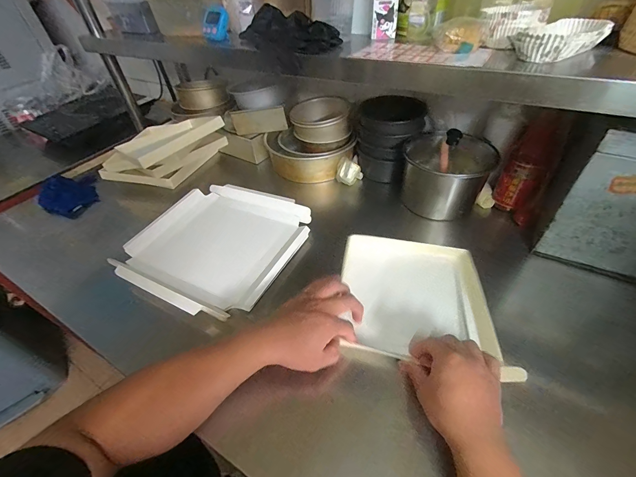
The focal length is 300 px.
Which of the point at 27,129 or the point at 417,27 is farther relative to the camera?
the point at 27,129

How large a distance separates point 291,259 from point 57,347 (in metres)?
1.166

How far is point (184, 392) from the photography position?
1.210ft

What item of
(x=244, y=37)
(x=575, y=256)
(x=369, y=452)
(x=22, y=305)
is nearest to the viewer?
(x=369, y=452)

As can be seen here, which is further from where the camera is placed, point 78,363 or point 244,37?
point 78,363

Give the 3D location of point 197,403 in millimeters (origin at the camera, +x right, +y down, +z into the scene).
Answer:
(-151, 207, 372)

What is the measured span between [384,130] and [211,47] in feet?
1.437

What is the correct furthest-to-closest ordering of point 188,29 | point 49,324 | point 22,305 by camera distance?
point 49,324 > point 22,305 > point 188,29

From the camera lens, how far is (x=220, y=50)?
0.639 m

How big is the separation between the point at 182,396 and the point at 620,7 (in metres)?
0.849

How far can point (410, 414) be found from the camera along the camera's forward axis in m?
0.387

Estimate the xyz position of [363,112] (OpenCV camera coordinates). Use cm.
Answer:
(11.7, -32.1, 75.8)

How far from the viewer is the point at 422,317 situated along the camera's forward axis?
0.491 meters

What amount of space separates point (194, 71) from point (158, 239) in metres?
0.664

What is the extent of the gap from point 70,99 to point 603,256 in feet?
5.400

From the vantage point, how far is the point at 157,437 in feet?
1.169

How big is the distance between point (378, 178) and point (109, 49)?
806 mm

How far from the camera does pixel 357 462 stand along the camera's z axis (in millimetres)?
368

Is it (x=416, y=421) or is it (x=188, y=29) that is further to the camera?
(x=188, y=29)

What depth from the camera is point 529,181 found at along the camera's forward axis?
2.021ft

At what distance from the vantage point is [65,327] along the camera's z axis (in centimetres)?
113.6

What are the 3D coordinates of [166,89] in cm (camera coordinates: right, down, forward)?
(-56.9, -56.1, 111.5)

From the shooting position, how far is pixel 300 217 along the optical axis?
25.69 inches
